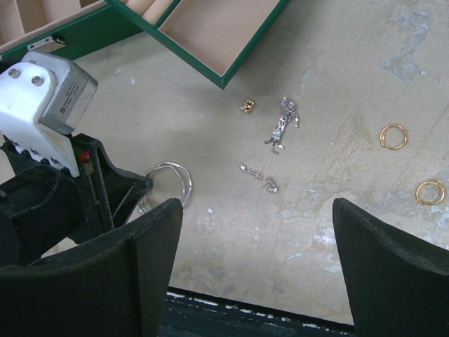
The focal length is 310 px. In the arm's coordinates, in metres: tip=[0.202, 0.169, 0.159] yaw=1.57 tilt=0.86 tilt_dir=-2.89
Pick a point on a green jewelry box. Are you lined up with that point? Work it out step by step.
Green jewelry box: pixel (211, 31)
Where the gripper would land if lowered vertically: (302, 177)
Error right in the picture: about -0.064 m
Error up in the picture: about 0.121 m
Picture right, in the arm's axes = (cos(yaw), sin(yaw)) = (cos(1.57), sin(1.57)) = (0.001, 1.000)
Picture up, in the arm's axes = (-sin(yaw), cos(yaw)) = (-1.000, 0.001)
Move = error right * picture right + error up * picture up = -0.064 * (0.001, 1.000) + 0.121 * (-1.000, 0.001) = (-0.121, -0.064) m
Target = tip + move = (0.202, 0.169) + (-0.121, -0.064) = (0.081, 0.105) m
Distance to move = sqrt((-0.121)^2 + (-0.064)^2) = 0.137 m
Lined up (within 0.02 m)? 0.137 >= 0.02, so no
